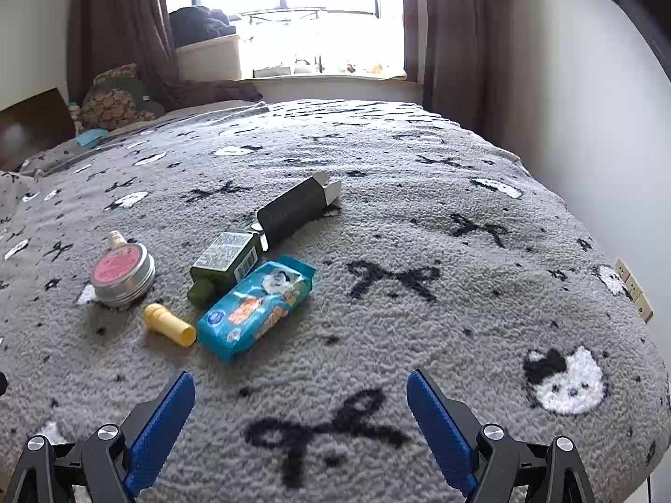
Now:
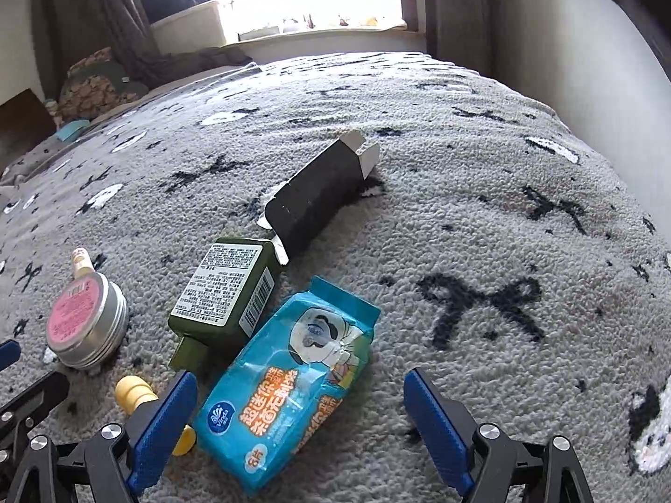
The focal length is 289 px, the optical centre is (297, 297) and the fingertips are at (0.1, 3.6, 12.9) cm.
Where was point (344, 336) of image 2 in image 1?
[293, 281]
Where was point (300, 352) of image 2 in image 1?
[267, 288]
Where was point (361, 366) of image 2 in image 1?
[301, 298]
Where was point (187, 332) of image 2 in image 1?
[202, 275]
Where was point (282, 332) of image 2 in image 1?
[258, 279]
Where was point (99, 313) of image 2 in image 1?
[138, 267]
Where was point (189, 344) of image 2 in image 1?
[202, 282]
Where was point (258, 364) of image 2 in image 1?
[242, 293]
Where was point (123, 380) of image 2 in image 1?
[150, 306]
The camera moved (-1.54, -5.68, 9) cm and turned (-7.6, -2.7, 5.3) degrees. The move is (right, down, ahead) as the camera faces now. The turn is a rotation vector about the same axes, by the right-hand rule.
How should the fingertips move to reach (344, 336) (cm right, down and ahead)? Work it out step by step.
In image 1: (293, 281)
Lens distortion: small
With the camera's turn undone = (293, 281) rotated by (7.6, 2.7, -5.3) degrees = (303, 242)
Disparity in y = 242 − 336 = -94 px
Pixels from centre = 242 − 297 = -55 px
Depth = (focal length × move down − pixels from centre × move ahead) ÷ disparity = (289 × (-5.68) − (-55) × 9) ÷ (-94) = (-1641.52 − (-495)) ÷ (-94) = -1146.52 ÷ (-94) = 12.2 cm
Right of the camera = (x − centre x) × depth ÷ focal length = (344 − 297) × 12.2 ÷ 289 = 2.0 cm
Down from the camera = (y − centre y) × depth ÷ focal length = (336 − 297) × 12.2 ÷ 289 = 1.6 cm
Offset = (right, down, depth) − fingertips = (2.0, 1.6, 12.2) − (0.1, 3.6, 12.9) = (1.9, -2.0, -0.7) cm
Is that point where the fingertips would close? no
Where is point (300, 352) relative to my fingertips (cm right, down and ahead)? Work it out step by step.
In image 1: (267, 288)
Lens distortion: small
With the camera's turn undone = (267, 288) rotated by (7.6, 2.7, -5.3) degrees = (278, 252)
Disparity in y = 252 − 352 = -100 px
Pixels from centre = 252 − 297 = -45 px
Depth = (focal length × move down − pixels from centre × move ahead) ÷ disparity = (289 × (-5.68) − (-45) × 9) ÷ (-100) = (-1641.52 − (-405)) ÷ (-100) = -1236.52 ÷ (-100) = 12.4 cm
Right of the camera = (x − centre x) × depth ÷ focal length = (300 − 297) × 12.4 ÷ 289 = 0.1 cm
Down from the camera = (y − centre y) × depth ÷ focal length = (352 − 297) × 12.4 ÷ 289 = 2.4 cm
Offset = (right, down, depth) − fingertips = (0.1, 2.4, 12.4) − (0.1, 3.6, 12.9) = (0.0, -1.2, -0.5) cm
Is that point where the fingertips would close? maybe
